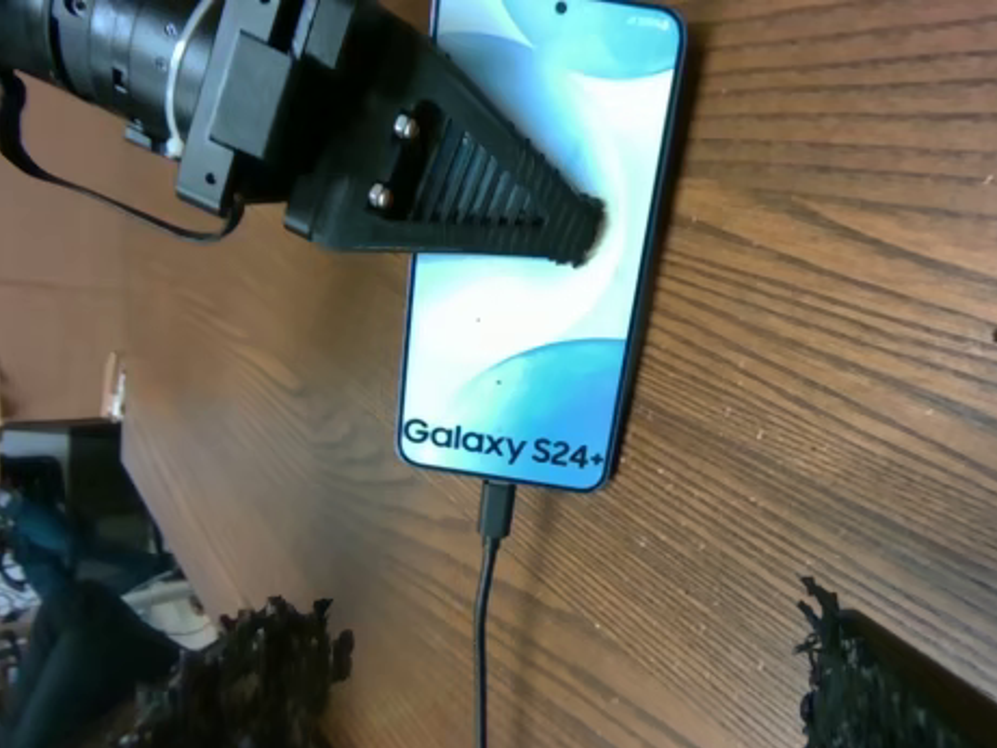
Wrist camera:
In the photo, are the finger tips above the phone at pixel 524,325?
No.

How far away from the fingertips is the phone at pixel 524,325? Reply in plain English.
Around 0.149 m to the phone at pixel 524,325.

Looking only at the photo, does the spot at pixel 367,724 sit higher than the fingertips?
No.

